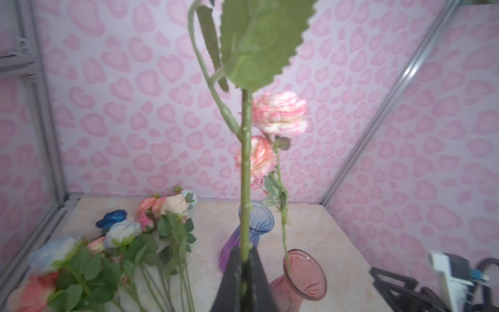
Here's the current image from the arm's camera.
Give the end-effector-frame move to the stem at <245, 205>, all three parts. Round it. Tell me briefly.
0 cm right, 3 cm up and 0 cm forward, gripper frame.
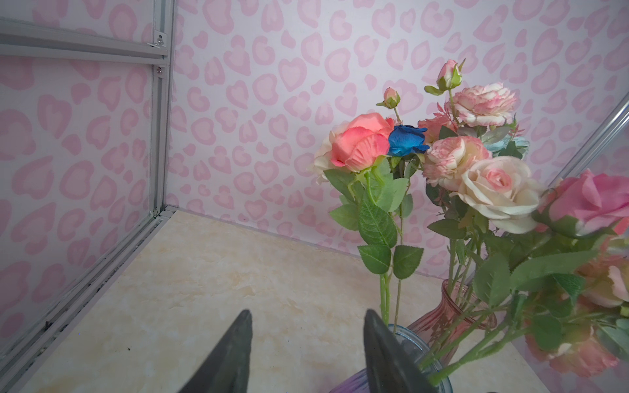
Give the end-effector-frame move to the dark blue rose, all three parts. Round it. Tell me briefly.
12 cm right, 2 cm up and 21 cm forward, gripper frame.
